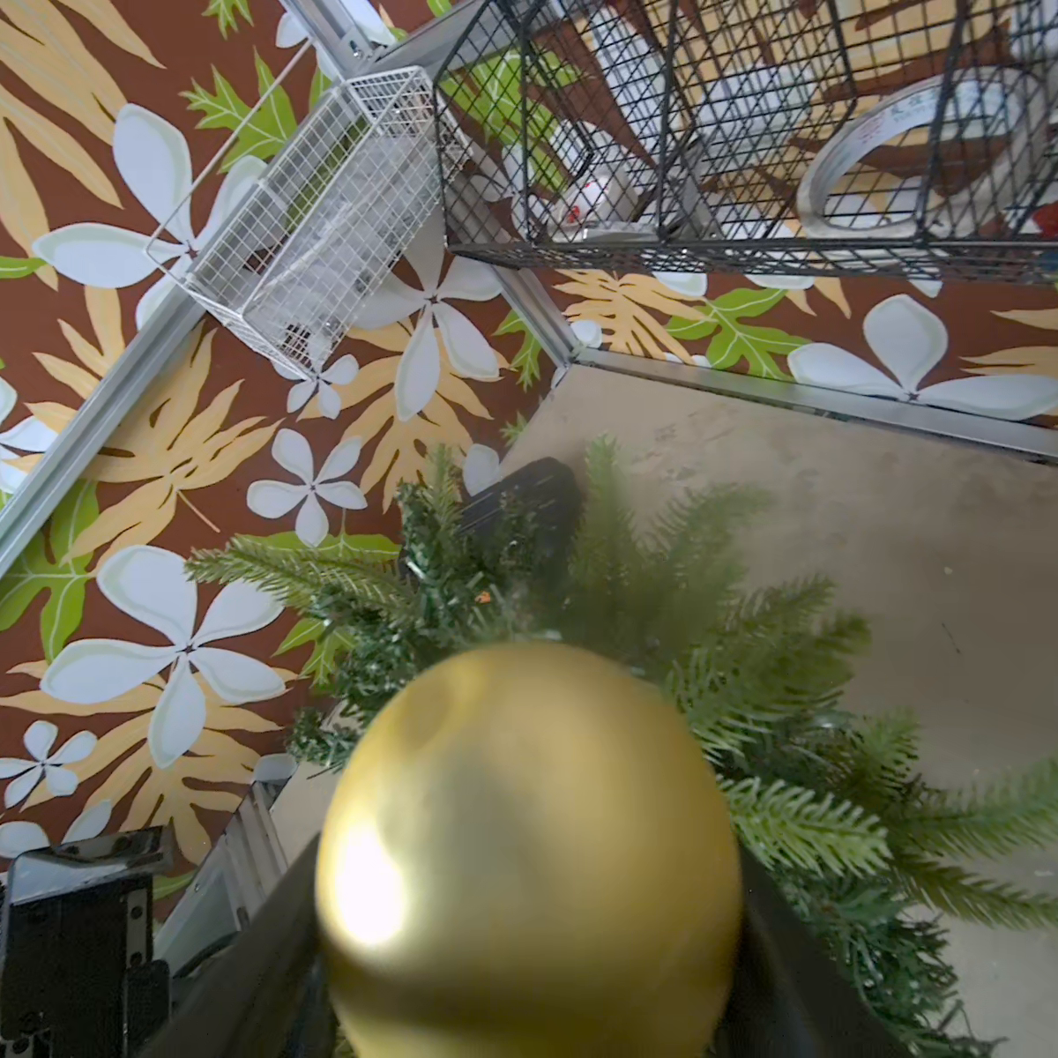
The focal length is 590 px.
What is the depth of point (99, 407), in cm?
56.1
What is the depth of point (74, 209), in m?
0.533
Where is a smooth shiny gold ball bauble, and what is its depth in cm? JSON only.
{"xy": [532, 872], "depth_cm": 6.9}
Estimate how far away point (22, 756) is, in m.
0.640
